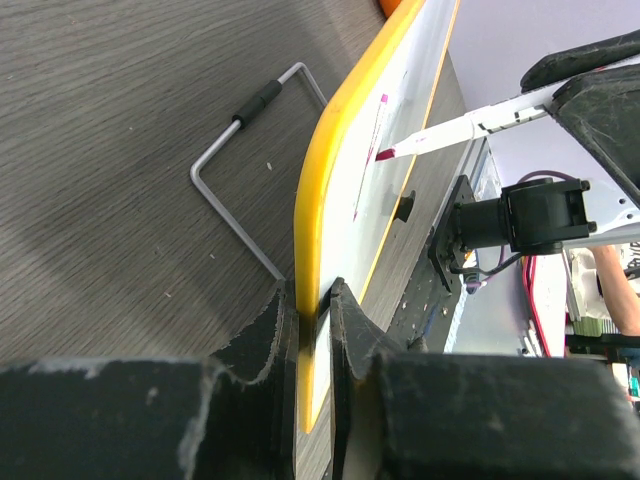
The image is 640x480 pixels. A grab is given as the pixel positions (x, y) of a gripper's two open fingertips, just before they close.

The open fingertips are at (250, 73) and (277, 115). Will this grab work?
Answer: Yes

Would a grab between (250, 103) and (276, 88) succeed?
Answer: No

